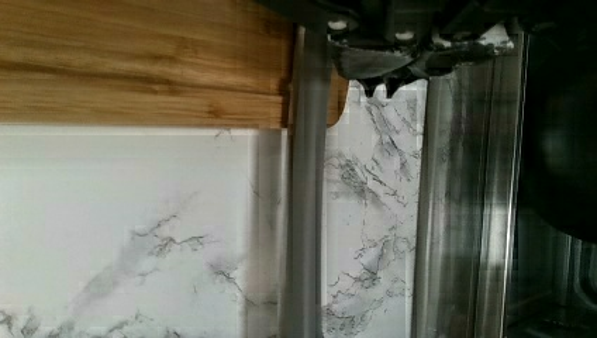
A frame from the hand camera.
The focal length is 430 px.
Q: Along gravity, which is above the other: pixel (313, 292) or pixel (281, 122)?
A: pixel (313, 292)
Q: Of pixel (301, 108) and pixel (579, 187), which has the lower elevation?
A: pixel (301, 108)
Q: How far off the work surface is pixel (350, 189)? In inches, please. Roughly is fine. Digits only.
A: 0
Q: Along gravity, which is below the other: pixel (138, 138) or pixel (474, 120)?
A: pixel (138, 138)
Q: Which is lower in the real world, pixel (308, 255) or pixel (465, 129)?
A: pixel (465, 129)
